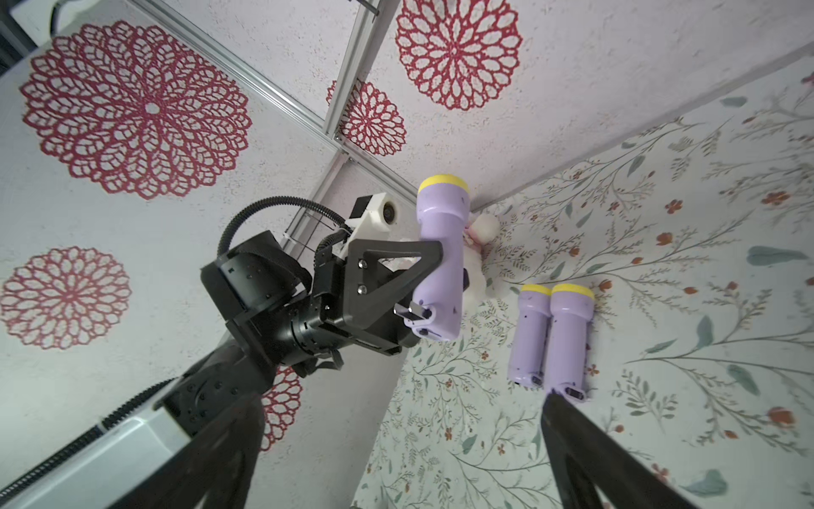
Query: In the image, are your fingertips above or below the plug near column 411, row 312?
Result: below
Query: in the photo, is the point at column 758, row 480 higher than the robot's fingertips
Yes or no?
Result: no
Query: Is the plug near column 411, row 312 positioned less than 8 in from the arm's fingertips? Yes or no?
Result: yes
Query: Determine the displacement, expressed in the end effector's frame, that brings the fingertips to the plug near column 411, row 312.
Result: 0.2 in right, 1.4 in down, 3.6 in forward
